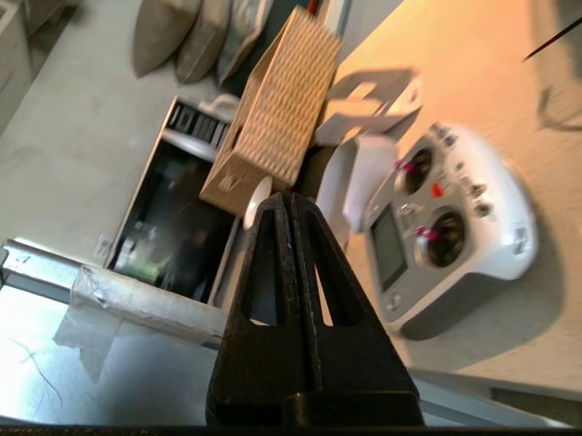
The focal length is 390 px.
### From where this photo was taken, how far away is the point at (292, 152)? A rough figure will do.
78 centimeters

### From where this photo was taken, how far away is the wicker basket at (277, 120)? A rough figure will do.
77 centimeters

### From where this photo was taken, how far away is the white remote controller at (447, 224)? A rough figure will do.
33 centimeters

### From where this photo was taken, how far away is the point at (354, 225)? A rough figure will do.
50 centimeters

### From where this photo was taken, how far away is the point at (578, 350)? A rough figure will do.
27 centimeters

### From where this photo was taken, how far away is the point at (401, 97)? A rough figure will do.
58 centimeters

